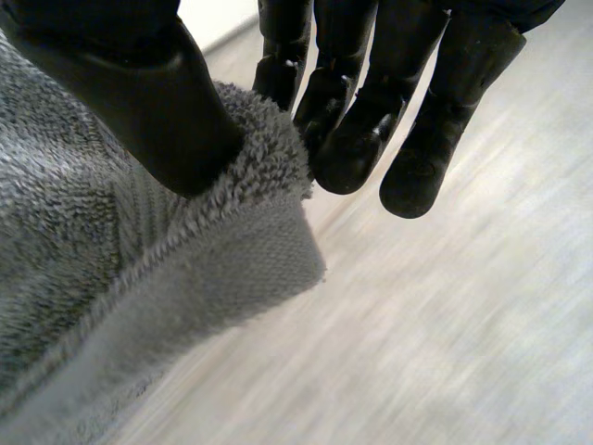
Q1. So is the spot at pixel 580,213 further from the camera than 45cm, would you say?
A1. yep

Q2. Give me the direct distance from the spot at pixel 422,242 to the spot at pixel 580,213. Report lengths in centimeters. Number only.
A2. 27.3

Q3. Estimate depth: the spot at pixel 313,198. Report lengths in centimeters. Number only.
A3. 67.0

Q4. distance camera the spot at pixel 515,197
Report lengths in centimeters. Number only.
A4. 64.1

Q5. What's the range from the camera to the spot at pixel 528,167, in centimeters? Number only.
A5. 67.2

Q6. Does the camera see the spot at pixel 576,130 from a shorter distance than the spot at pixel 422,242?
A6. nope

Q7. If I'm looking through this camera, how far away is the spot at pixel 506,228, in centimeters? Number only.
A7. 61.1

